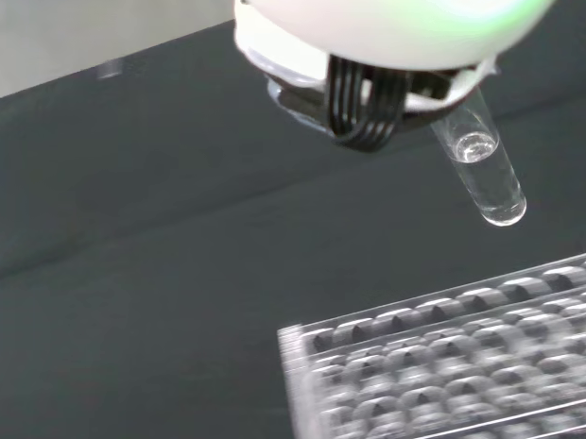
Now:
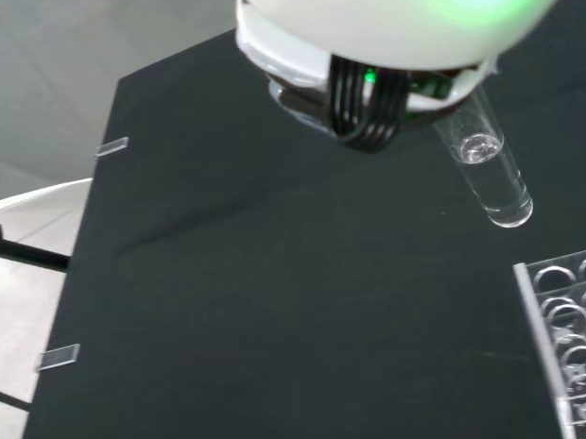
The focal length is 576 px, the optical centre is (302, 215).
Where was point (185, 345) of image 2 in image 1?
out of view
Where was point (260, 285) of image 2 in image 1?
[67, 340]
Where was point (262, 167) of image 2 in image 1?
[89, 214]
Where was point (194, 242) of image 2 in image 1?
[6, 292]
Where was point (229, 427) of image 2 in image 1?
out of view
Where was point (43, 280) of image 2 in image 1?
out of view
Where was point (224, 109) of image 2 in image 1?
[61, 152]
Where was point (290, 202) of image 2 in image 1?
[112, 252]
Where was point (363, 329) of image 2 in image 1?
[163, 388]
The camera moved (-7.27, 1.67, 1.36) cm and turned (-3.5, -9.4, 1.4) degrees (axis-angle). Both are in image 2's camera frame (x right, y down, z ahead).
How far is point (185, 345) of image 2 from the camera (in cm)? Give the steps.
In image 1: out of view, so can't triangulate
Depth by eye ~ 48.3 cm
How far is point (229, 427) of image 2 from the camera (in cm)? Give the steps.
In image 1: out of view, so can't triangulate
Depth by eye ~ 42.1 cm
